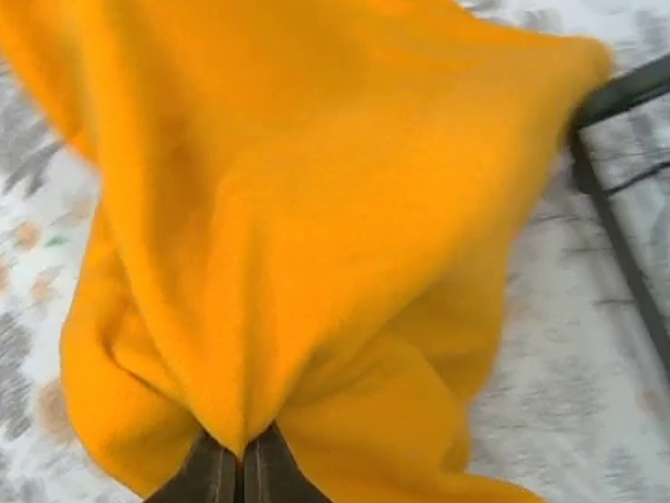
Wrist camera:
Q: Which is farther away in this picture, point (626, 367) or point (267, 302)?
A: point (626, 367)
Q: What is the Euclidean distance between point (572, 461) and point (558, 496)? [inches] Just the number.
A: 0.8
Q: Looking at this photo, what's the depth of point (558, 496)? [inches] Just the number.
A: 14.7
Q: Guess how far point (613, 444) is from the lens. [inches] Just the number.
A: 14.7
